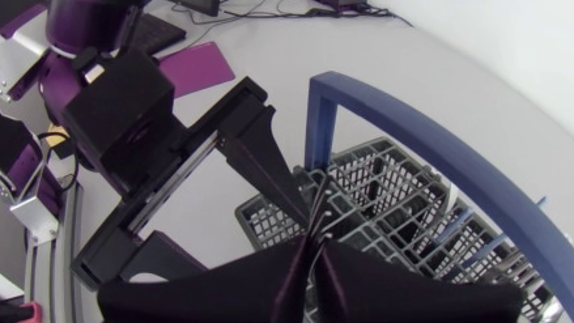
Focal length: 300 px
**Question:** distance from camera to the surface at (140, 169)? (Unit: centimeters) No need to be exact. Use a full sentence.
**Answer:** The surface at (140, 169) appears at a camera distance of 14 centimetres.

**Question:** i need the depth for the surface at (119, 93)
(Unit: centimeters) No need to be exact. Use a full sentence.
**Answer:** The surface at (119, 93) sits 10 centimetres from the camera.

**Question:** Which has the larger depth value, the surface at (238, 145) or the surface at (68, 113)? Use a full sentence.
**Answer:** Of the two, the surface at (238, 145) and the surface at (68, 113), the farther is the surface at (238, 145).

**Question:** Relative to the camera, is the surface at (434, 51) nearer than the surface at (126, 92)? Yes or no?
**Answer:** no

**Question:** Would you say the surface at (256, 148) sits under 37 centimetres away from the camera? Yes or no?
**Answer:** yes

